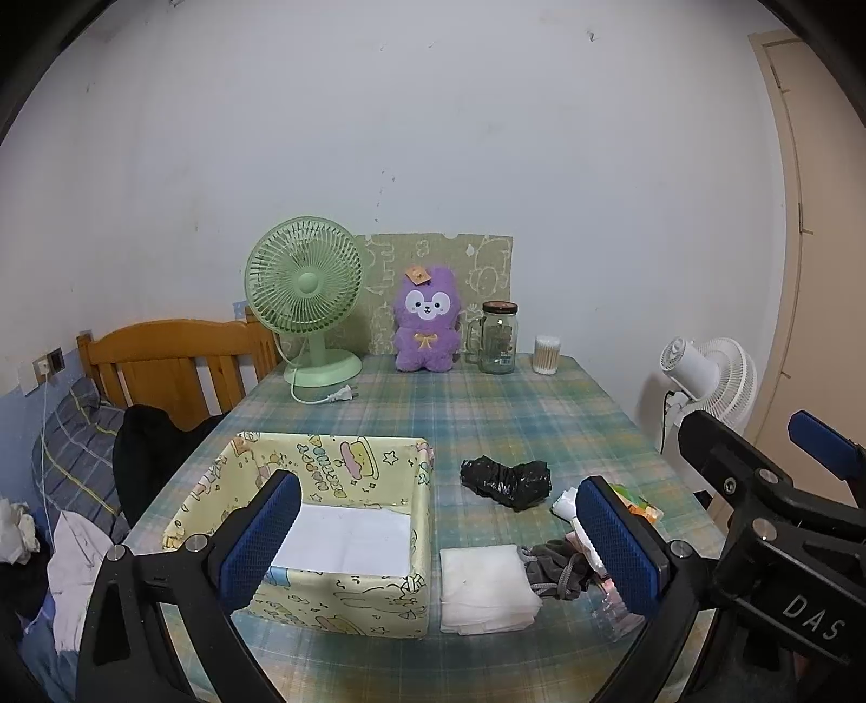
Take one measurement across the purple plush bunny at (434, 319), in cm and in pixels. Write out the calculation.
Physical size ≈ 12.5 cm
Edges: (396, 319), (457, 319)
Apparent size = 457 - 396 = 61 px
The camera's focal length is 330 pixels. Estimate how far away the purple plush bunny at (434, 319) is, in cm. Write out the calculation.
Distance = focal length × physical size / apparent size = 330 × 12.5 / 61 = 67.6 cm
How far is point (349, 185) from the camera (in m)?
0.624
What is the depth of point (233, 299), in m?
0.710
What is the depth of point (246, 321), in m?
0.707
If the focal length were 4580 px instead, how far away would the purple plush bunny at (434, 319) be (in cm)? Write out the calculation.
Distance = focal length × physical size / apparent size = 4580 × 12.5 / 61 = 938.5 cm
